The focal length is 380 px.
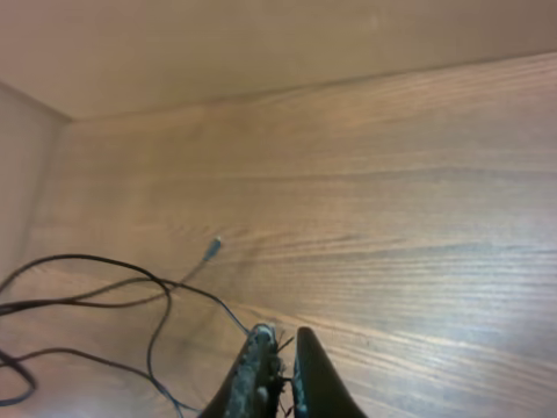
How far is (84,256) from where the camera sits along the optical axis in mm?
819

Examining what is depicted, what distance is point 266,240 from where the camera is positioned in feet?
1.979

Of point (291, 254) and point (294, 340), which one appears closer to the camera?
point (294, 340)

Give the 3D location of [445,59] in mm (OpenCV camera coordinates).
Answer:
(238, -213, 524)

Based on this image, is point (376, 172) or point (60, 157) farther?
point (60, 157)

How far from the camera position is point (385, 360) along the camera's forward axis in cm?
46.8

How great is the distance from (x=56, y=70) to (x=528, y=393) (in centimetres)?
92.3

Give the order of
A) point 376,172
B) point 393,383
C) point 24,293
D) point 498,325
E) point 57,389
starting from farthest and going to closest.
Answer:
point 24,293 > point 57,389 > point 376,172 > point 393,383 > point 498,325

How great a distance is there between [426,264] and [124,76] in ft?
2.087

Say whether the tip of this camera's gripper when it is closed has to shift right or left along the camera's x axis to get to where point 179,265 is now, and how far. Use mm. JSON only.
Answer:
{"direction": "left", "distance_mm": 179}

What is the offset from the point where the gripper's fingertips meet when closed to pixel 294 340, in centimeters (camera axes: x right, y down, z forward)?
(2.0, 15.2, 43.9)

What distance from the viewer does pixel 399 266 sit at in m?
0.491

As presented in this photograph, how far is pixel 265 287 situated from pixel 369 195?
21.0 cm

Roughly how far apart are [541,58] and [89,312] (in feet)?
2.859

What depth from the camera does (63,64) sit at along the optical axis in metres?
0.729

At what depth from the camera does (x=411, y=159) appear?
1.718 ft

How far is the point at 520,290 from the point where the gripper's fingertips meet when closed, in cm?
42.6

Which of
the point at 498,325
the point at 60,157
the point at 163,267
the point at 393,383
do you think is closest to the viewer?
the point at 498,325

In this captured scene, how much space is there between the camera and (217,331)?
60.2 centimetres

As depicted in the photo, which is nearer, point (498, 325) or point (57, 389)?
point (498, 325)

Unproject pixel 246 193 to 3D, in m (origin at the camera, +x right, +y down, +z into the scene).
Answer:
(-0.054, -0.027, 0.651)

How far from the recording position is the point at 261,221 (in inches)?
24.37

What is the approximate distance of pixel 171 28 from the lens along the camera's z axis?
56.7 centimetres

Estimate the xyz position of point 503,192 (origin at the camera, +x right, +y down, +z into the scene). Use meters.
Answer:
(0.279, -0.021, 0.454)

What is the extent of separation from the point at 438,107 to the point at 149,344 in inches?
23.89

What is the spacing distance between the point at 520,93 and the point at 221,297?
1.714 ft

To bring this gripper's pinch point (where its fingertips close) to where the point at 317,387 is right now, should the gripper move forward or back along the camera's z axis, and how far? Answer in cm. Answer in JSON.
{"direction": "back", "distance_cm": 3.1}
